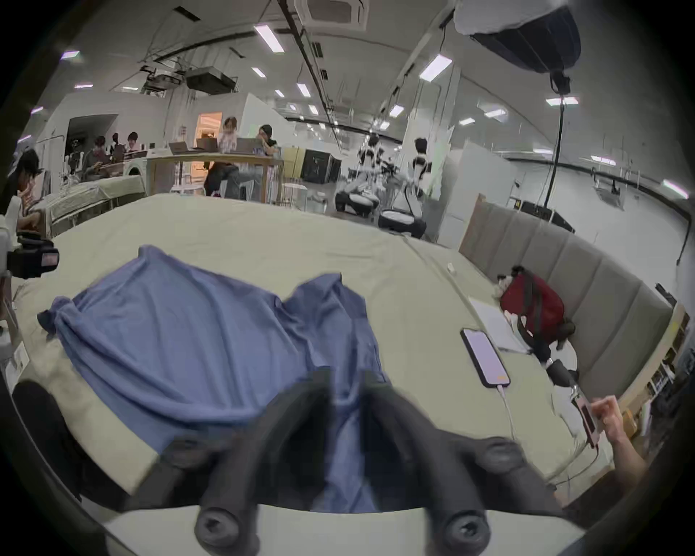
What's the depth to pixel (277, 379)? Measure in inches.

approximately 9 in

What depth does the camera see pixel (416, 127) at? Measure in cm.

approximately 448 cm

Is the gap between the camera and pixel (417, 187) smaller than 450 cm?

yes

